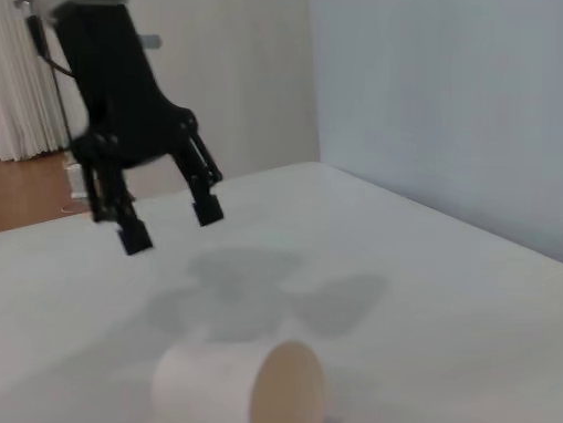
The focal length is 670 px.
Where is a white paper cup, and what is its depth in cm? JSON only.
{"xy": [222, 389], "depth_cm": 35.8}
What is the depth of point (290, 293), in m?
0.574
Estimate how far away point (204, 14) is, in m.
1.346
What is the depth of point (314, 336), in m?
0.510
